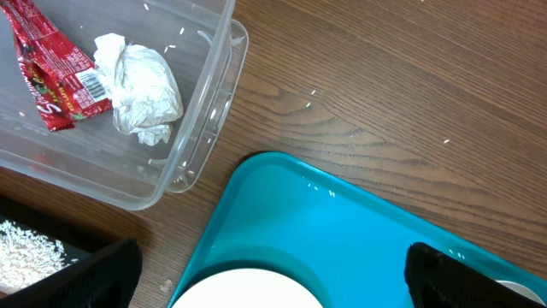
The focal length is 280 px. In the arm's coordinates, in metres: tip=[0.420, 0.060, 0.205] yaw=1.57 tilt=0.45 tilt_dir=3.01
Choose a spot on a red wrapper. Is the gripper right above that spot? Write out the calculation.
Red wrapper: pixel (57, 68)
Spot straight below the gripper: (261, 183)
Gap right in the picture ≈ -0.186 m
Gap up in the picture ≈ 0.107 m
Picture right, in the arm's axes = (cos(yaw), sin(yaw)) = (cos(1.57), sin(1.57)) = (0.001, 1.000)
Picture up, in the arm's axes = (-sin(yaw), cos(yaw)) = (-1.000, 0.001)
Move = gap right * picture right + gap up * picture up = -0.186 * (0.001, 1.000) + 0.107 * (-1.000, 0.001) = (-0.107, -0.186) m
Target = tip + move = (0.420, 0.060) + (-0.107, -0.186) = (0.313, -0.126) m
Length of the move = sqrt((-0.107)^2 + (-0.186)^2) = 0.215 m
Lined up (within 0.02 m)? 0.215 >= 0.02, so no
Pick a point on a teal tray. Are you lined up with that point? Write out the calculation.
Teal tray: pixel (299, 225)
Spot straight below the gripper: (261, 183)
Gap right in the picture ≈ 0.043 m
Gap up in the picture ≈ -0.046 m
Picture right, in the arm's axes = (cos(yaw), sin(yaw)) = (cos(1.57), sin(1.57)) = (0.001, 1.000)
Picture up, in the arm's axes = (-sin(yaw), cos(yaw)) = (-1.000, 0.001)
Move = gap right * picture right + gap up * picture up = 0.043 * (0.001, 1.000) + (-0.046) * (-1.000, 0.001) = (0.046, 0.043) m
Target = tip + move = (0.420, 0.060) + (0.046, 0.043) = (0.466, 0.103) m
Length of the move = sqrt(0.046^2 + 0.043^2) = 0.063 m
Lined up (within 0.02 m)? 0.063 >= 0.02, so no
